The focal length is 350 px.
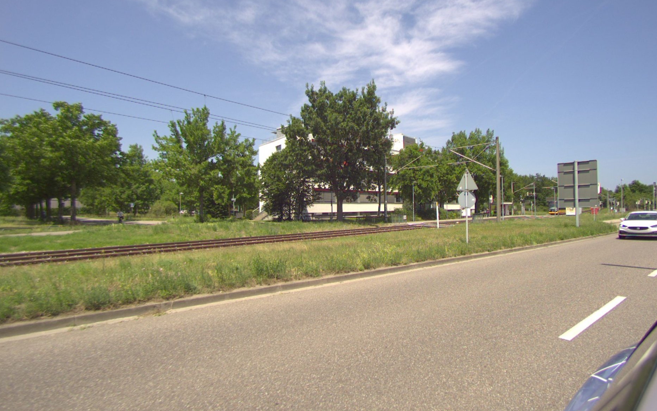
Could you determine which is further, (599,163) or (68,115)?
(68,115)

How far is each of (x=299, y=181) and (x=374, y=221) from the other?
1237 centimetres

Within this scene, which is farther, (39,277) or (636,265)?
(636,265)

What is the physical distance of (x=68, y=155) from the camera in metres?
32.4

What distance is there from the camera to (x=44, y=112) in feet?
106

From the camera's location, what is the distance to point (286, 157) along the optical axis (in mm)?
33333

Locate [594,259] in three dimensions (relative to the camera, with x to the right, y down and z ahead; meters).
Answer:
(7.83, 1.54, 10.43)

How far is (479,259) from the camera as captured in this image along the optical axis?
10402 mm

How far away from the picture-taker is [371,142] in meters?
38.9

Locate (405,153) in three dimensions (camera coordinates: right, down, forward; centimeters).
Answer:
(1018, -658, 4625)

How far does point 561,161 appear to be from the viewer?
2621 cm

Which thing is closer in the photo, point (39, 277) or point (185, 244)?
point (39, 277)

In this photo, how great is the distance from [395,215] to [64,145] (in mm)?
32359

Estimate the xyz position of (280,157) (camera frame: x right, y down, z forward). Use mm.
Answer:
(-4739, -4507, 34005)

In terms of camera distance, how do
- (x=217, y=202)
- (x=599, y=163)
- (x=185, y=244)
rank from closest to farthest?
(x=185, y=244), (x=599, y=163), (x=217, y=202)

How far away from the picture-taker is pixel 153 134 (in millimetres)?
30513

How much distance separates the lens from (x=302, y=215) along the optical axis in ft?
149

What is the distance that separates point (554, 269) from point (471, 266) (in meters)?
1.90

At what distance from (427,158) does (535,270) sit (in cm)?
3931

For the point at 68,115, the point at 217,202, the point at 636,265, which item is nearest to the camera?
the point at 636,265

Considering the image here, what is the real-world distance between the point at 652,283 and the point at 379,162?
29.0 m

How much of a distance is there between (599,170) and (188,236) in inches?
1083

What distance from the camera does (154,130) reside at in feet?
110
